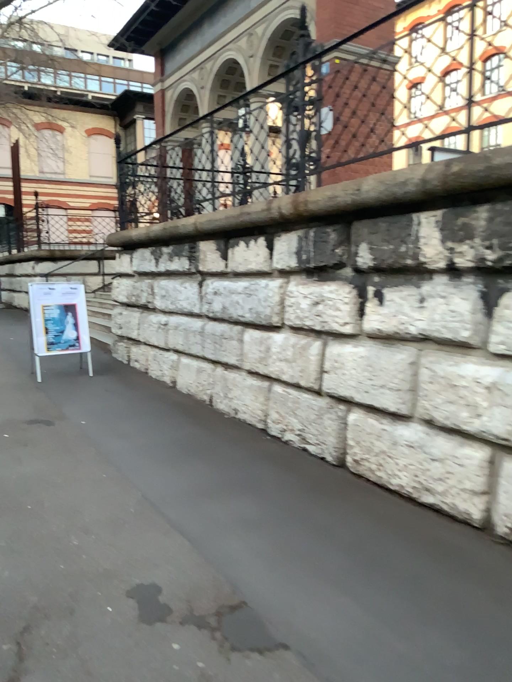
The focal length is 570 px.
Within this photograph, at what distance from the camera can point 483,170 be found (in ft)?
9.27

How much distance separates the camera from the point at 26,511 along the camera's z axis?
10.8 feet

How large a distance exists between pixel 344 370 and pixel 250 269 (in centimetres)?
149

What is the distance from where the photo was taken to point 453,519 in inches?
124

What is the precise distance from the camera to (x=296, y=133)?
4.41 m

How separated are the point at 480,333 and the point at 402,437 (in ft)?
2.65

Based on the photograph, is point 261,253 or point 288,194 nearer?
point 288,194

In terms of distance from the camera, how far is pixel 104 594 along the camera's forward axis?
2.49 metres

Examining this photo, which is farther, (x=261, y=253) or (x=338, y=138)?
(x=261, y=253)

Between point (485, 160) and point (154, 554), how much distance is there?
8.40ft

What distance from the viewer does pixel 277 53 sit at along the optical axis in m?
4.68

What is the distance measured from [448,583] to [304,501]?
1078 mm

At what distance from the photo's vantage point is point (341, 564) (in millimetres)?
2699

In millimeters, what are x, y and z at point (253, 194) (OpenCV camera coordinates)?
(-14, -1209, 4914)

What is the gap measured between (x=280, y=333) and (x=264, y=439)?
890mm

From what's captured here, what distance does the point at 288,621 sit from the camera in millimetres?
2299

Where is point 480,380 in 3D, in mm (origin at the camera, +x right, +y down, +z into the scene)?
(1181, 249, 2967)

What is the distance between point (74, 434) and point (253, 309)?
1.81 meters

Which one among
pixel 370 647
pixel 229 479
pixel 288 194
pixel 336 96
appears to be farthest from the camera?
pixel 288 194

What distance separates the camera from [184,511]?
3297mm

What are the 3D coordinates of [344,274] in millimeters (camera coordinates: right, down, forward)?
(617, -410, 3916)

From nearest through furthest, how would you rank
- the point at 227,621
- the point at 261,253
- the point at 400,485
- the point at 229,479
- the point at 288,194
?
the point at 227,621, the point at 400,485, the point at 229,479, the point at 288,194, the point at 261,253

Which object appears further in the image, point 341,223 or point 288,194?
point 288,194
